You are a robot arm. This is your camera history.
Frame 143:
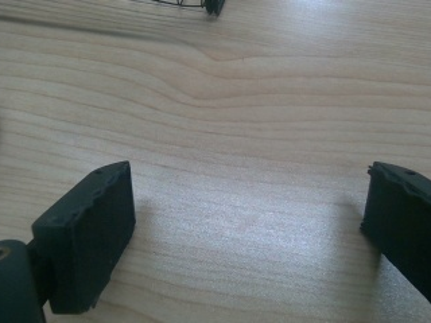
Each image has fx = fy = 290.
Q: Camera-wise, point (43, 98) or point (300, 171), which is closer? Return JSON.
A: {"value": "point (300, 171)"}
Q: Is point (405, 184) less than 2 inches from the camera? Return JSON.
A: {"value": false}
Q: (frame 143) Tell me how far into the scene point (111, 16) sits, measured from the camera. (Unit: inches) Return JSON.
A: {"value_in": 6.2}
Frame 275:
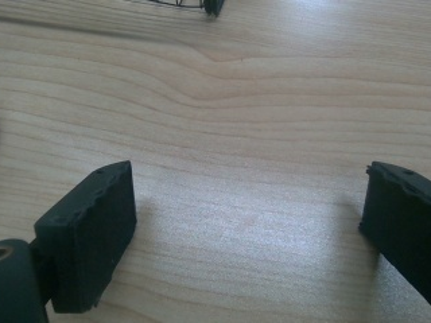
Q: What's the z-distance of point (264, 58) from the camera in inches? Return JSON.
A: {"value_in": 5.6}
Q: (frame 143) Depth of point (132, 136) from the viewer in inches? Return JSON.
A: {"value_in": 4.8}
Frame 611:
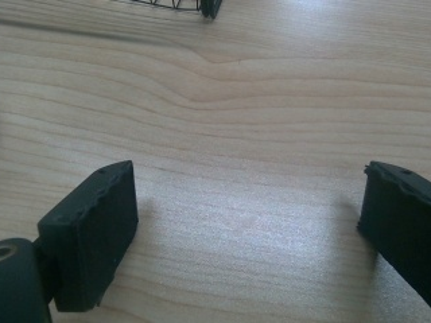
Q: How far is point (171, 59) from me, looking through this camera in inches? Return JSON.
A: {"value_in": 5.6}
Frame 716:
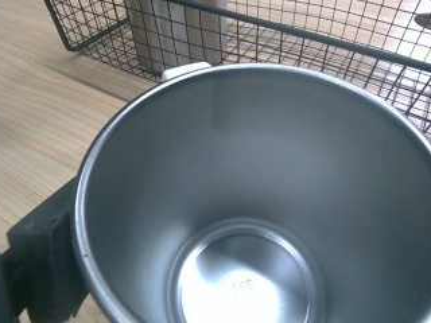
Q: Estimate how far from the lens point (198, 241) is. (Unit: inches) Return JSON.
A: {"value_in": 4.8}
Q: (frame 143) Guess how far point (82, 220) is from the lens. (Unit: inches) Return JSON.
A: {"value_in": 2.5}
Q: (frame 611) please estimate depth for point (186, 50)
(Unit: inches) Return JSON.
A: {"value_in": 5.7}
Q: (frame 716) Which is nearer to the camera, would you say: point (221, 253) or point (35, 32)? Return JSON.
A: {"value": "point (221, 253)"}
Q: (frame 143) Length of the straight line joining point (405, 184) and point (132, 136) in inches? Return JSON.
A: {"value_in": 3.8}
